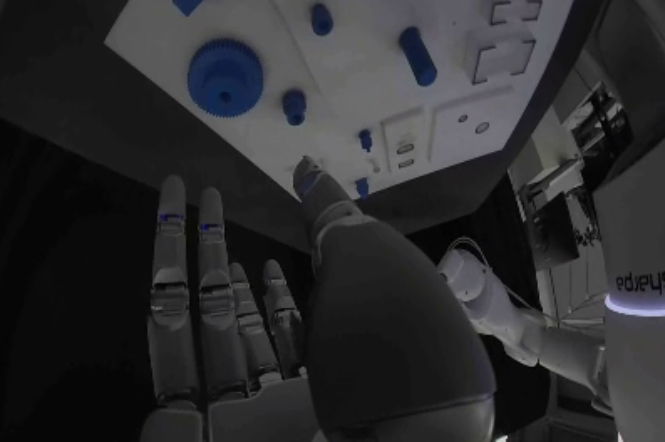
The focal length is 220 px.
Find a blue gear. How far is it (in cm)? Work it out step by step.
Position in the image: (226, 77)
Edge pixels: (225, 39), (225, 116)
Size in pixels = 116 - 39 = 77 px
Actual size ≈ 5.2 cm
Distance from the camera = focal length × actual size / size in pixels = 220 × 5.2 / 77 = 14.9 cm
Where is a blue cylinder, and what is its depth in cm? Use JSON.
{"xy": [419, 59], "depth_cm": 12.7}
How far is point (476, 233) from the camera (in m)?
1.312
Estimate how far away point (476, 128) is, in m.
0.256
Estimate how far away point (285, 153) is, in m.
0.266
